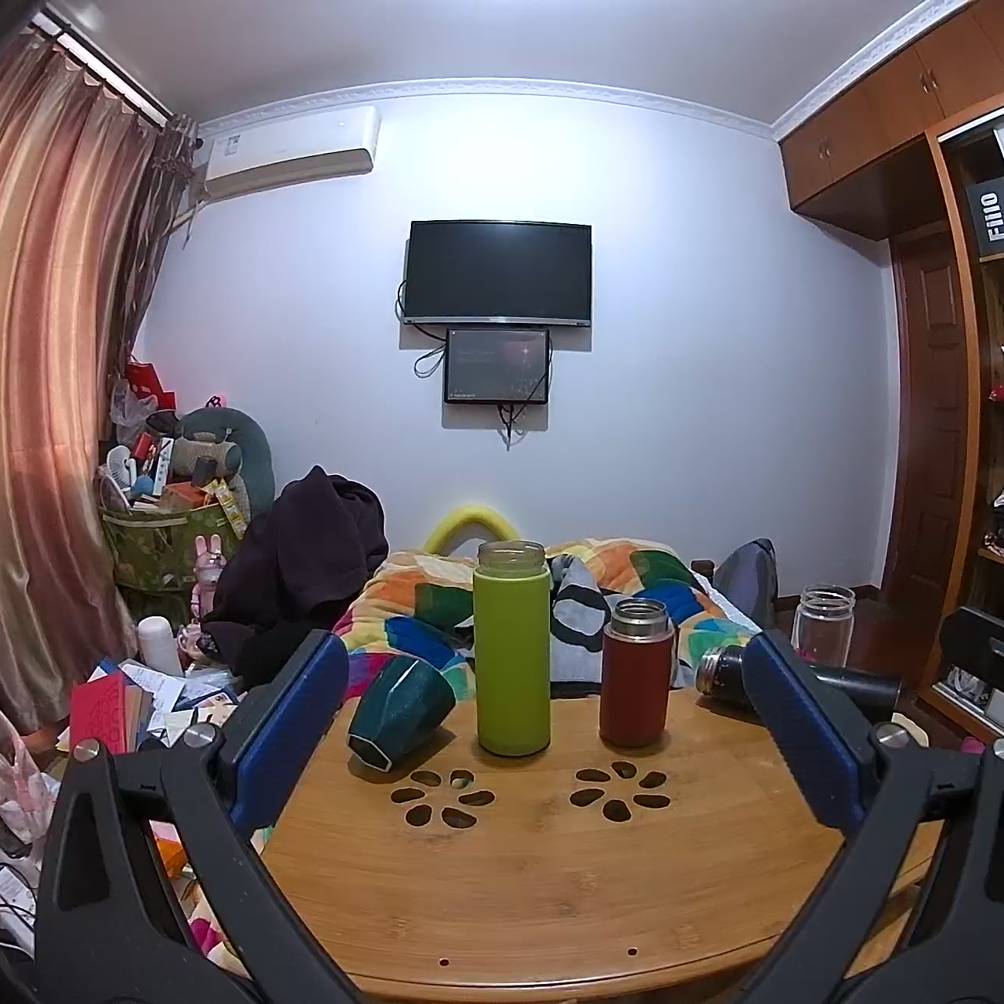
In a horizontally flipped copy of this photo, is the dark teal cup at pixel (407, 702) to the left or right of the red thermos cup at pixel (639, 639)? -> right
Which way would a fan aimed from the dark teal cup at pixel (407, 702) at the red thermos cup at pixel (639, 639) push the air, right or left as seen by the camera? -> right
